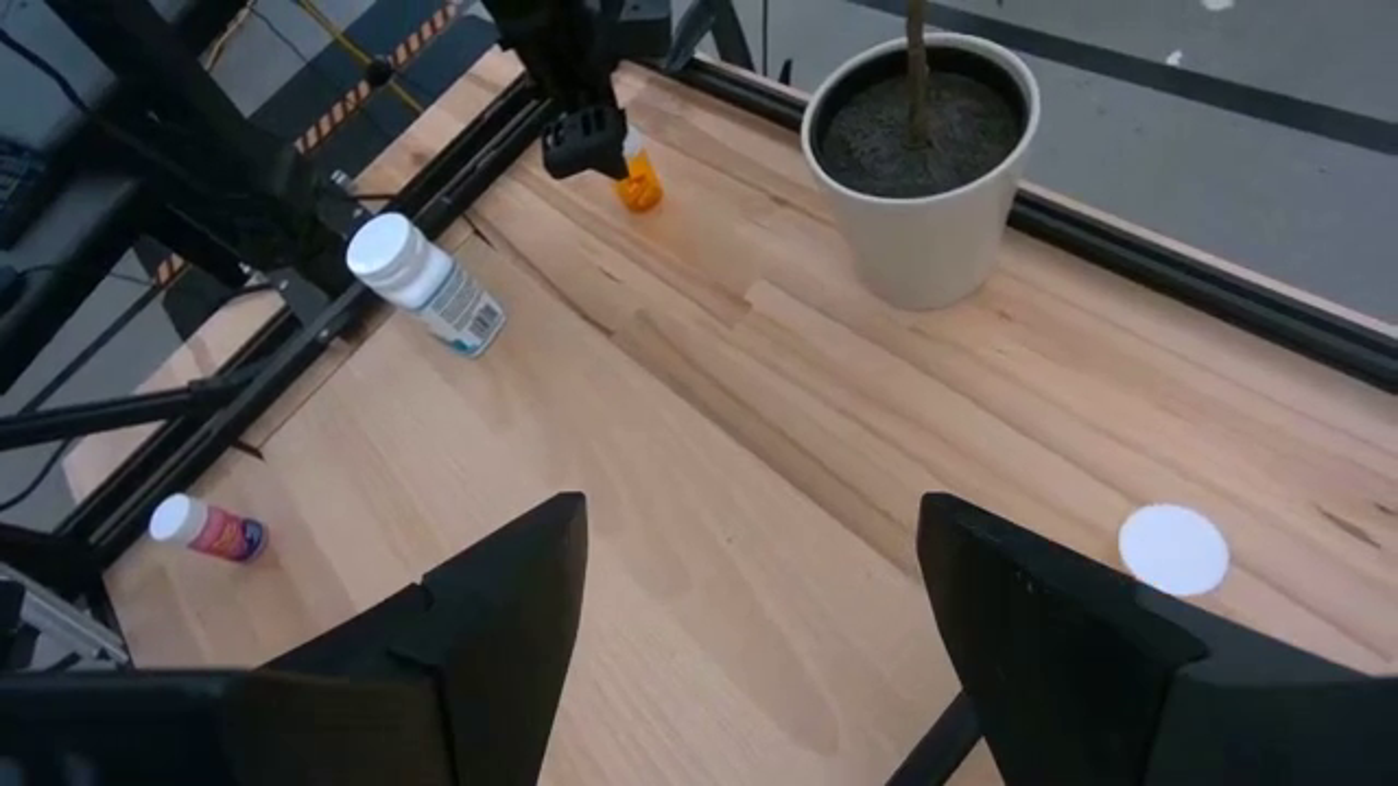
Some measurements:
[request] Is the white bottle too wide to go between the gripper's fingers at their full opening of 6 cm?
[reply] No.
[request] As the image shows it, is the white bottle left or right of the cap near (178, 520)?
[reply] Right.
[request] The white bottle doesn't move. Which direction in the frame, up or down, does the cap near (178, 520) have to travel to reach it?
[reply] Up.
